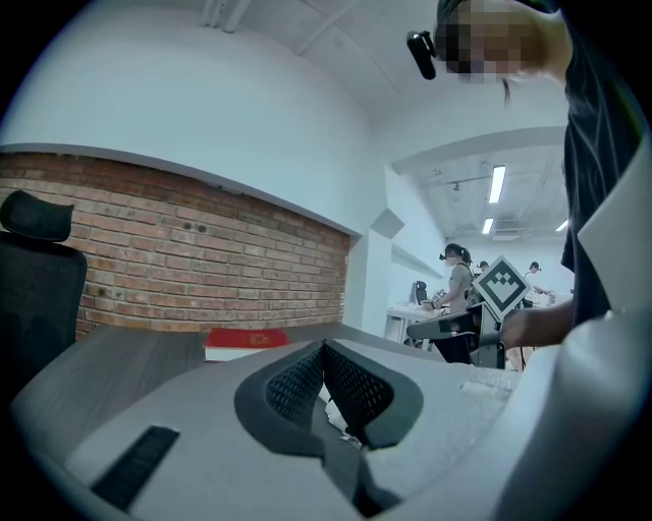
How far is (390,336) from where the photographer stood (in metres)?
1.86

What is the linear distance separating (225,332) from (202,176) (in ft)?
2.28

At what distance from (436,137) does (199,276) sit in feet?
6.46

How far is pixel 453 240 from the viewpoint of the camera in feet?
15.47

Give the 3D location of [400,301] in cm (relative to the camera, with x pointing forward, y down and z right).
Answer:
(216.1, 62.4, 113.1)

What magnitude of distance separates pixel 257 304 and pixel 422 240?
2.83 m

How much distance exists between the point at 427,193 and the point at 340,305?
338.9 cm

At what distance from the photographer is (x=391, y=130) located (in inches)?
49.94

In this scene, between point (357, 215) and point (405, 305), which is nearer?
point (357, 215)

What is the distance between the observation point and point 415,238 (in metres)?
2.25

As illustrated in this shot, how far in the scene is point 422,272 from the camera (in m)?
3.01

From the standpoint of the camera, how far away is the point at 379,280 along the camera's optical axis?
52.34 inches

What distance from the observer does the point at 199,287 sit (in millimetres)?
615

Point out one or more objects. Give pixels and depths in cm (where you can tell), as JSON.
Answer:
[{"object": "umbrella", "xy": [335, 413]}, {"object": "book", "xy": [245, 342], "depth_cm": 44.4}]

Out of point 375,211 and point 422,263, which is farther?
point 422,263

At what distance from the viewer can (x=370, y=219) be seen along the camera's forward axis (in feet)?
4.03

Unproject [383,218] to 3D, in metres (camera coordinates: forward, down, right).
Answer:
(1.218, -0.357, 0.478)

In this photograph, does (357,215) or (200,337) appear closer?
(200,337)
